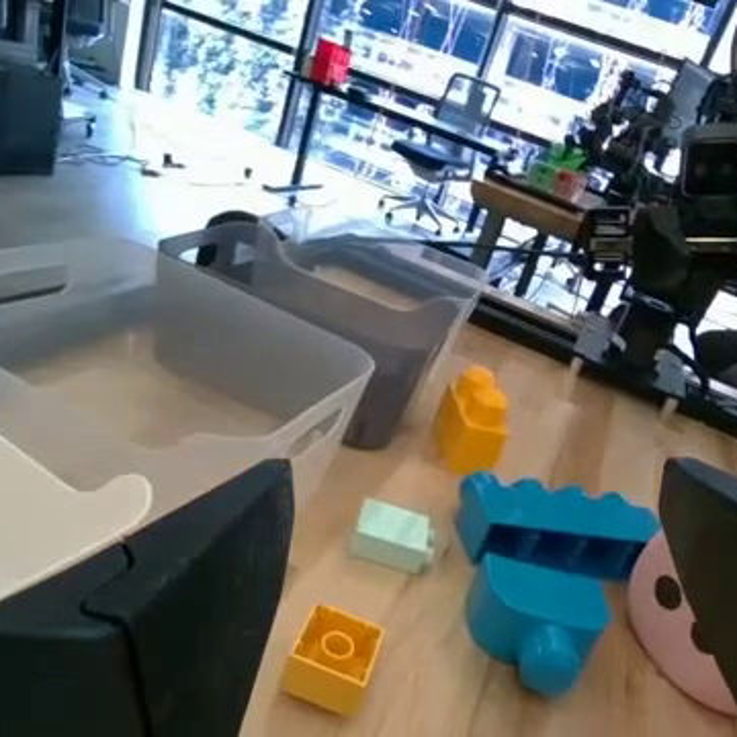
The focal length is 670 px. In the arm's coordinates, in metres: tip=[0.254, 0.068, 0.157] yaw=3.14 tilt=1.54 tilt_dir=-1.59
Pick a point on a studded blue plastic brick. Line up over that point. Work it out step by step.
Studded blue plastic brick: pixel (535, 607)
Going straight down, the gripper lands: below the image
Error right in the image ~ 0.089 m
Error up in the image ~ 0.154 m
Image right, in the arm's axes = (cos(yaw), sin(yaw)) = (cos(3.14), sin(3.14)) = (-1.000, 0.002)
Image up, in the arm's axes = (-sin(yaw), cos(yaw)) = (-0.002, -1.000)
Move = error right * image right + error up * image up = 0.089 * (-1.000, 0.002) + 0.154 * (-0.002, -1.000) = (-0.089, -0.154) m
Target = tip + move = (0.254, 0.068) + (-0.089, -0.154) = (0.165, -0.086) m
Length of the move = sqrt((-0.089)**2 + (-0.154)**2) = 0.178 m
Already lined up (within 0.02 m)? 0.178 >= 0.02, so no
